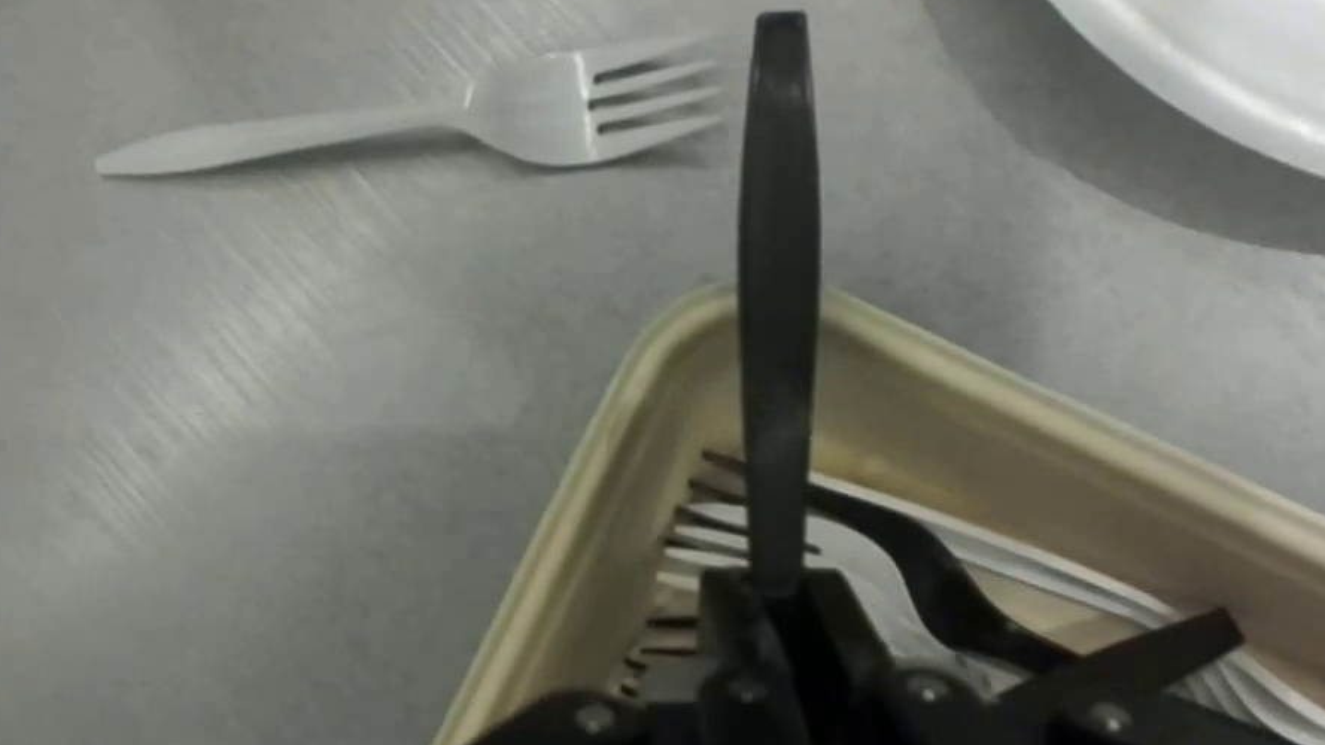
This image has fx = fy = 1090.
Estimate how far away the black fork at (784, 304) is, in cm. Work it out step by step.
Actual size ≈ 1.2 cm
Opposite edges: (738, 304), (820, 304)
Size in the image = 820 - 738 = 82 px
Distance = focal length × actual size / size in the image = 1090 × 1.2 / 82 = 16.0 cm
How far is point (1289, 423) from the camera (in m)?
0.216
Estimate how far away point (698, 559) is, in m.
0.219
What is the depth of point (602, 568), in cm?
21.0
